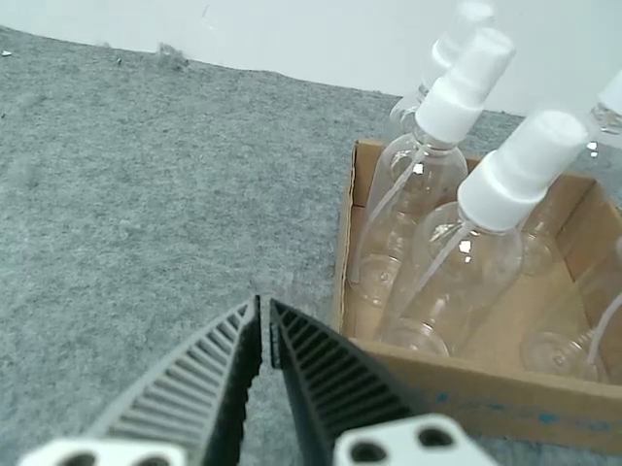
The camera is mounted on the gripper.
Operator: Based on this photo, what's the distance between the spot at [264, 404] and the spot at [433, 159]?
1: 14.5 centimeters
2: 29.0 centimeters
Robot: 1: 14.5 centimeters
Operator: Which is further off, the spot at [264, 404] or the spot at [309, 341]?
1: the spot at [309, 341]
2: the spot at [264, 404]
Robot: 2: the spot at [264, 404]
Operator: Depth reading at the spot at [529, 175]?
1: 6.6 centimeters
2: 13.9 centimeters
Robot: 2: 13.9 centimeters
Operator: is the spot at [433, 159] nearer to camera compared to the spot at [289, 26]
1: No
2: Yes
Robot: 2: Yes
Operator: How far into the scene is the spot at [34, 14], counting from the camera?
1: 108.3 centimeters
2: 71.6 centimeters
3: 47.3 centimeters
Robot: 3: 47.3 centimeters
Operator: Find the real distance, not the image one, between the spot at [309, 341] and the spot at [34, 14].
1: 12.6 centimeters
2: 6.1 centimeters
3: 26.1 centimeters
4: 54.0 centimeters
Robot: 4: 54.0 centimeters
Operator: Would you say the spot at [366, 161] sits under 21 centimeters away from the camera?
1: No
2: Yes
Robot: 1: No
